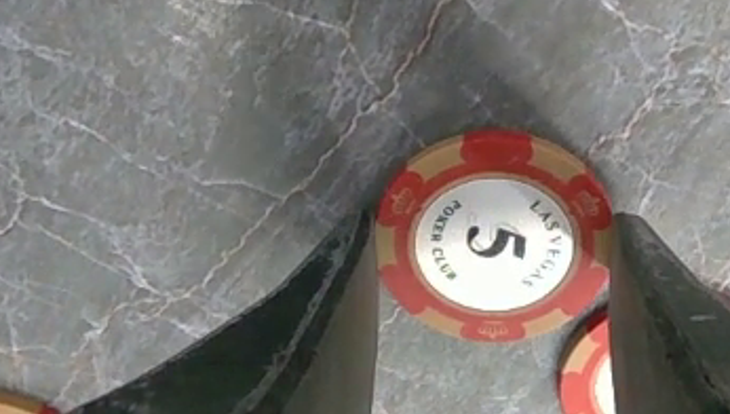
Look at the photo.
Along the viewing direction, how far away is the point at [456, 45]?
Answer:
13.6 centimetres, roughly.
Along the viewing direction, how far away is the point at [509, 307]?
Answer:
15.8 centimetres, roughly.
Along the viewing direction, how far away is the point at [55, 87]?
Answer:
14.1 centimetres, roughly.
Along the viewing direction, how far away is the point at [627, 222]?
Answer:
13.1 centimetres, roughly.
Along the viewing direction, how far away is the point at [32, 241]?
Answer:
15.6 centimetres, roughly.
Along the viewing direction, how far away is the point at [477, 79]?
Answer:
13.9 centimetres, roughly.
